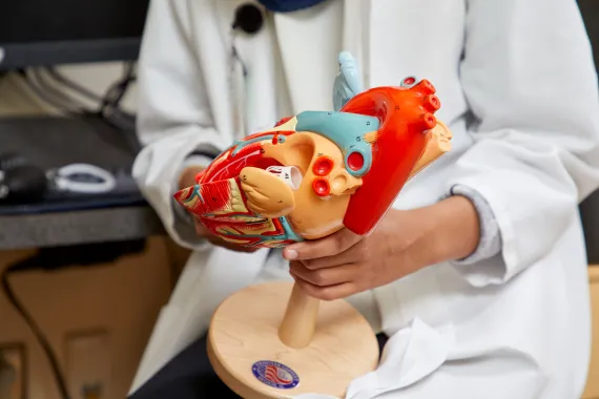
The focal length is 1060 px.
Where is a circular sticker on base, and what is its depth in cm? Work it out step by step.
Location: (275, 375)
Opposite edges: (252, 366), (298, 382)
Span in the image = √((298 − 252)² + (382 − 366)²) = 49 px
Actual span ≈ 4.9 cm
Distance from the camera = focal length × actual span / span in the image = 1060 × 4.9 / 49 = 106.0 cm
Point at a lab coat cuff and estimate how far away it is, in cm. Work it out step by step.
Location: (490, 237)
Opposite edges: (479, 182), (492, 284)
Span in the image = √((492 − 479)² + (284 − 182)²) = 103 px
Actual span ≈ 11.0 cm
Distance from the camera = focal length × actual span / span in the image = 1060 × 11.0 / 103 = 113.2 cm
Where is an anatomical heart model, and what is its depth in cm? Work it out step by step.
Location: (321, 169)
Opposite edges: (199, 217), (438, 121)
Span in the image = √((438 − 199)² + (217 − 121)²) = 258 px
Actual span ≈ 23.2 cm
Distance from the camera = focal length × actual span / span in the image = 1060 × 23.2 / 258 = 95.3 cm
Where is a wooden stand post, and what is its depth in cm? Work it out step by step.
Location: (298, 319)
Opposite edges: (294, 348), (304, 293)
Span in the image = √((304 − 294)² + (348 − 293)²) = 56 px
Actual span ≈ 5.8 cm
Distance from the camera = focal length × actual span / span in the image = 1060 × 5.8 / 56 = 109.8 cm
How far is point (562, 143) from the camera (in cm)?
118.1
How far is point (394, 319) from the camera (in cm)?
119.6
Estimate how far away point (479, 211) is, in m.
1.14
